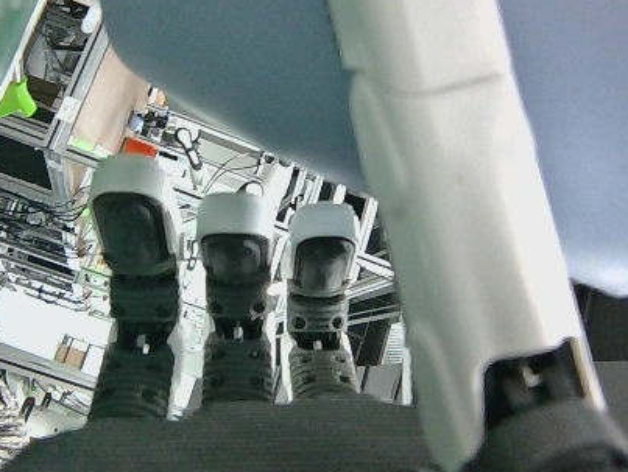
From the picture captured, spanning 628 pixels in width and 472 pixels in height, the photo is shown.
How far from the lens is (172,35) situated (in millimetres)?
115

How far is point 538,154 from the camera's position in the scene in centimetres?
9.5

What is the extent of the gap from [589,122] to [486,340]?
0.037 metres

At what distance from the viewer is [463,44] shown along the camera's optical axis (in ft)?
0.235

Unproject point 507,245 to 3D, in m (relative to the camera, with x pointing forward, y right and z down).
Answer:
(0.070, 0.018, 0.001)

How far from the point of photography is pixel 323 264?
20.0cm

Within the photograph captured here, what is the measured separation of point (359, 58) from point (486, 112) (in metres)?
0.014

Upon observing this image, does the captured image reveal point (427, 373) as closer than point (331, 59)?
Yes

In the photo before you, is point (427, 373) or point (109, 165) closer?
point (427, 373)

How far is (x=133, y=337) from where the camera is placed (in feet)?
0.620

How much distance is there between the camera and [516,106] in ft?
0.243

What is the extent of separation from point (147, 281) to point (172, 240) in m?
0.013

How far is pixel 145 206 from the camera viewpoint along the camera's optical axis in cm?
17.4

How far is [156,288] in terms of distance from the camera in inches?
7.44

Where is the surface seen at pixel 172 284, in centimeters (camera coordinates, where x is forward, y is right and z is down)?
(19.2, -3.8, 1.3)

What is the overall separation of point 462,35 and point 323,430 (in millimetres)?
57

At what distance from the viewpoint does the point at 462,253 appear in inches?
2.80

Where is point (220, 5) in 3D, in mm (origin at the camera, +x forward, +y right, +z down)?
(106, -14, -34)

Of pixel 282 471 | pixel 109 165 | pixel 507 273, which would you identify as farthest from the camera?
pixel 109 165

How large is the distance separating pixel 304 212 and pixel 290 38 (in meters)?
0.103

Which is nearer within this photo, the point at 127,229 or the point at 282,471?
the point at 282,471

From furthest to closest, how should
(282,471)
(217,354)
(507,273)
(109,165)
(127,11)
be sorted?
(217,354) > (109,165) > (127,11) > (282,471) > (507,273)
